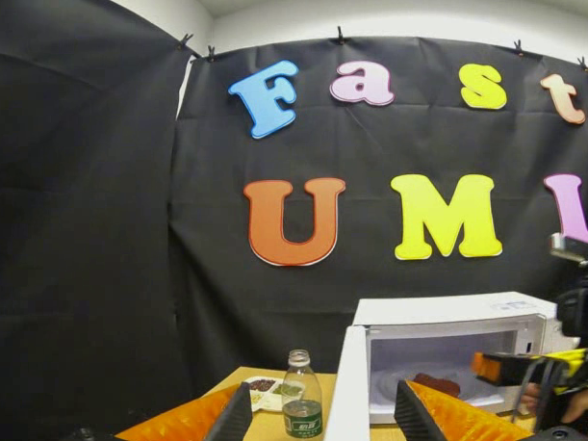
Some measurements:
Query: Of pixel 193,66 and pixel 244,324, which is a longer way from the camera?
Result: pixel 193,66
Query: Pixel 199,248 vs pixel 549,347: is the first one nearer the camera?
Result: no
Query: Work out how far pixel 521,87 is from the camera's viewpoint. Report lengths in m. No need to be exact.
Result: 0.85
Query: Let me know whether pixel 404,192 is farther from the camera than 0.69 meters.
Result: yes
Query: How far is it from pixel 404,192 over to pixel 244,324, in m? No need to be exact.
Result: 0.66
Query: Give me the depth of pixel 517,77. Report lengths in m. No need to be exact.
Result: 0.86
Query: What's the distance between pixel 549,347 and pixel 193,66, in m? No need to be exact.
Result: 1.48
